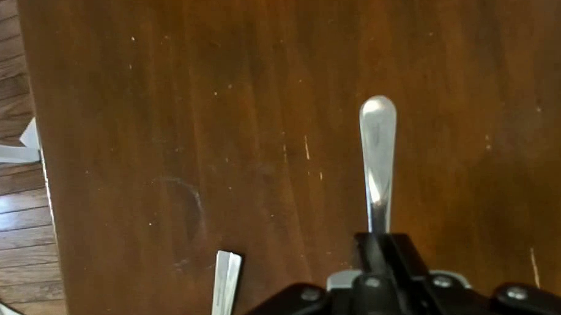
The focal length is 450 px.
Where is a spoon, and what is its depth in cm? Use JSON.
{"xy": [378, 144], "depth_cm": 17.1}
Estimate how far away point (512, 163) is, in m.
0.260
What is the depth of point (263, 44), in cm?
30.1
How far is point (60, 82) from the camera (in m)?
0.354
